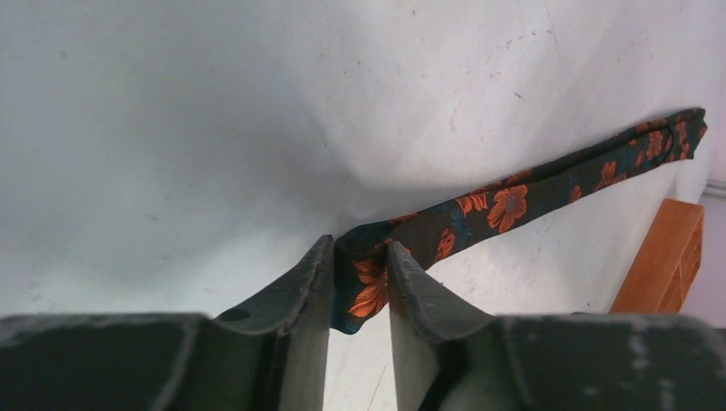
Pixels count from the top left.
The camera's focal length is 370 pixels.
How far do you reckon the spot at (20, 75) is from the spot at (430, 303)? I need it in millimetres. Number only.
=> 116
Tell me the distance between the camera and the spot at (430, 303). I need it in millimetres. Number only.
=> 83
Does the spot at (598, 166) appear closer to the camera than the spot at (369, 38) in this picture?
=> no
is the camera less than 360 millimeters away from the spot at (500, 145)
=> yes
Give an estimate of the distance between the spot at (88, 269) and the spot at (369, 38). I need it in millimetres. Number only.
=> 131
Estimate how far from the lens the spot at (88, 269) is. I need it in millimetres. Number only.
=> 113
Please compute the straight-line distance between the spot at (598, 166) and the spot at (673, 295). I need it in millimetres. Number only.
=> 448
the spot at (20, 75) vs the spot at (673, 295), which is further away
=> spot at (673, 295)
